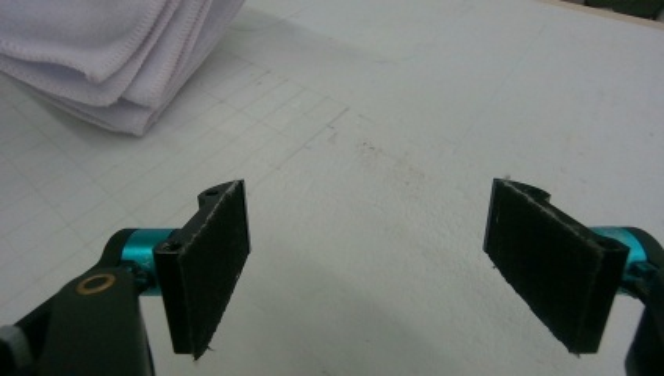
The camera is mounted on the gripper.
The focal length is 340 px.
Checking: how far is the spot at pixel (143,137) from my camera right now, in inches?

~8.7 in

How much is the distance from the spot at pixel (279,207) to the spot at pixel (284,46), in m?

~0.175 m

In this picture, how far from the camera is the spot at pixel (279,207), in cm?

~18.2 cm

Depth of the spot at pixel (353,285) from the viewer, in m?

~0.153 m

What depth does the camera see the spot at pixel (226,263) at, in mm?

~87 mm

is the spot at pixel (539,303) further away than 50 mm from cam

Yes

